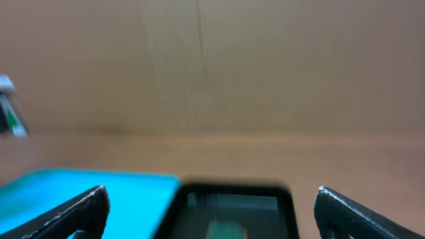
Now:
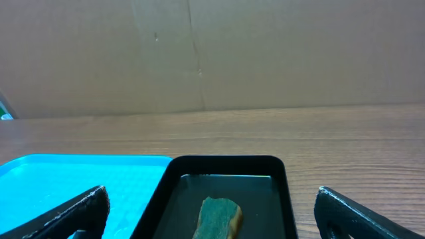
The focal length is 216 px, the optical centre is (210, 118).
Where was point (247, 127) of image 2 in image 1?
[255, 155]
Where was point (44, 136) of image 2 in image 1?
[59, 152]
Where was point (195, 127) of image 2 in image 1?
[204, 151]
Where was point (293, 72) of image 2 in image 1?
[302, 102]
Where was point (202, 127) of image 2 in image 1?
[212, 151]
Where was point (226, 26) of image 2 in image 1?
[238, 56]
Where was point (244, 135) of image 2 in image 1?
[252, 162]
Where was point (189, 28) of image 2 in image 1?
[204, 58]
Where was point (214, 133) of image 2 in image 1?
[222, 158]
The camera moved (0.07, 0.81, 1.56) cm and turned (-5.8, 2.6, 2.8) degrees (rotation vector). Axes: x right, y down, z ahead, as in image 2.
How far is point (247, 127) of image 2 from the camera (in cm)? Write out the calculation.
Match in image 1: (255, 155)
Lens distortion: small
Corrected for the turn = (255, 155) rotated by (5.8, -2.6, -2.8) degrees = (246, 131)
Parallax in y = 131 - 127 = 4 px, too small to triangulate
Depth by eye ≈ 53.1 cm
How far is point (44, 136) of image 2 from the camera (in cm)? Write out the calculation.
Match in image 1: (59, 152)
Lens distortion: small
Corrected for the turn = (59, 152) rotated by (5.8, -2.6, -2.8) degrees = (47, 138)
Parallax in x = 47 - 44 = 3 px, too small to triangulate
Depth by eye ≈ 62.2 cm
